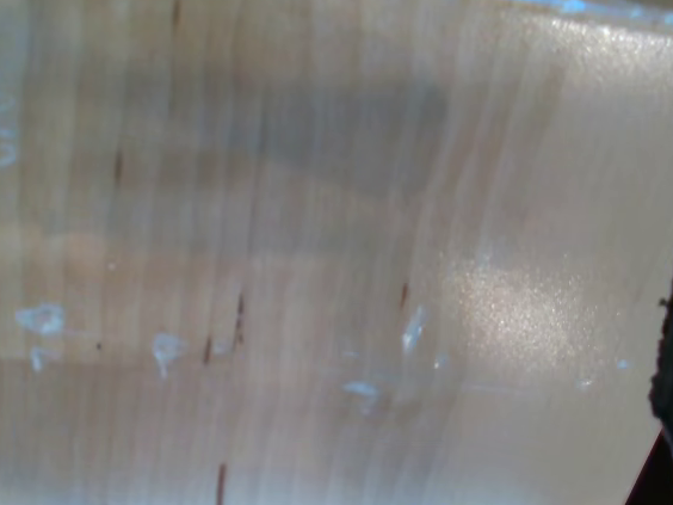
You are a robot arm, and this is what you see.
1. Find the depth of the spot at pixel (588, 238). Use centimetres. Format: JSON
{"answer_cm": 13.0}
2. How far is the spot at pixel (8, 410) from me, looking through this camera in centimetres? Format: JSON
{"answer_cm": 12.8}
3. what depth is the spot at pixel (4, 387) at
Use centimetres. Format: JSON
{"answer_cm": 12.6}
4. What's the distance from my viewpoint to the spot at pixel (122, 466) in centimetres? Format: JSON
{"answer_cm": 13.8}
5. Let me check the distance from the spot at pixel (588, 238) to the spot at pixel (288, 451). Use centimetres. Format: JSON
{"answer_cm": 6.9}
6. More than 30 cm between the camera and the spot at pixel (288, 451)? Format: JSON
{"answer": false}
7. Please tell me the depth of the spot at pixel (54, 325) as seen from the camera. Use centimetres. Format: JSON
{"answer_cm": 12.2}
